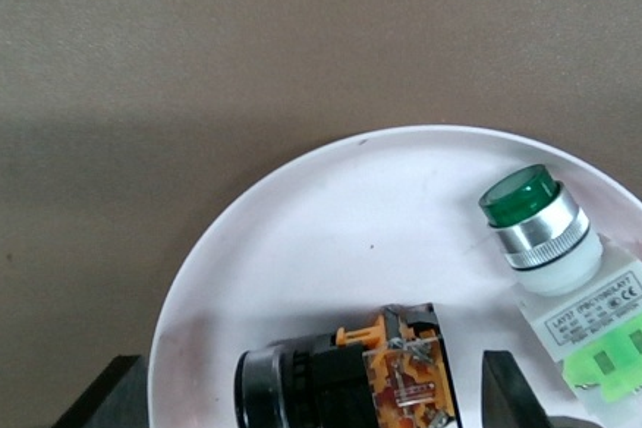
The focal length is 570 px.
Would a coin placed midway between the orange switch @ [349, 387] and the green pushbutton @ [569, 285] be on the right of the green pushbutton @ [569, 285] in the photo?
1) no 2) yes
1)
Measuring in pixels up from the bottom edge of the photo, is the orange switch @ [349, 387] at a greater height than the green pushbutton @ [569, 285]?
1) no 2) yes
1)
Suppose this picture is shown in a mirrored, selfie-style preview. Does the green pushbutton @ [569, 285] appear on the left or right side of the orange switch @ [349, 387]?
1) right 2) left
2)
